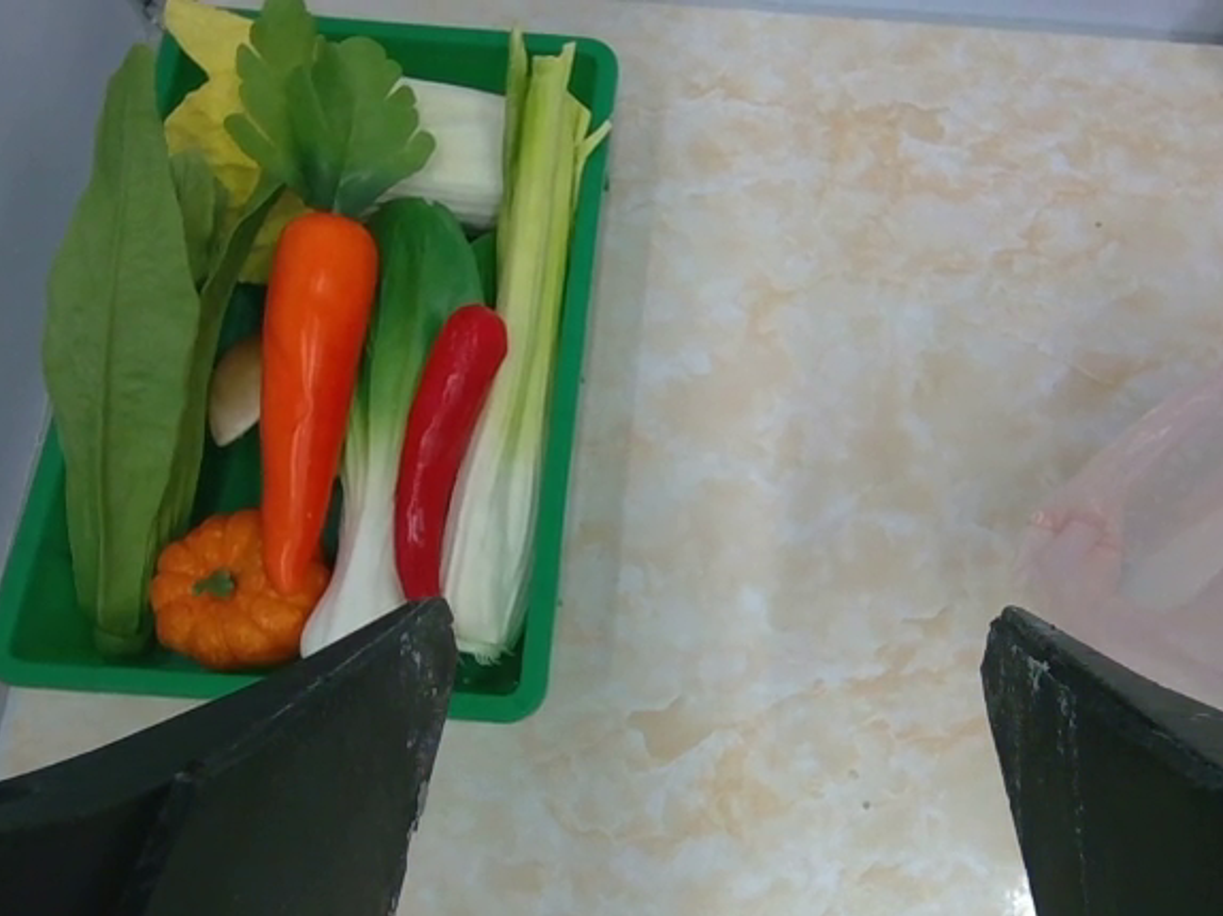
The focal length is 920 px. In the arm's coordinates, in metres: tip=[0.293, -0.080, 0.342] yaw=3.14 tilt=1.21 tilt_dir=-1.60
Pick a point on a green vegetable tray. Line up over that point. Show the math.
Green vegetable tray: pixel (39, 638)
Going straight down, the gripper lands at: (674, 767)
Gap right in the picture ≈ -0.289 m
Gap up in the picture ≈ 0.052 m
Picture right, in the arm's axes = (cos(yaw), sin(yaw)) = (cos(3.14), sin(3.14)) = (-1.000, 0.002)
Picture up, in the arm's axes = (-sin(yaw), cos(yaw)) = (-0.002, -1.000)
Move = gap right × picture right + gap up × picture up = -0.289 × (-1.000, 0.002) + 0.052 × (-0.002, -1.000) = (0.289, -0.053) m
Goal = tip + move = (0.293, -0.080) + (0.289, -0.053) = (0.582, -0.133) m
Distance to move = √(0.289² + (-0.053)²) = 0.294 m
Lined up already (within 0.02 m)? 0.294 ≥ 0.02, so no
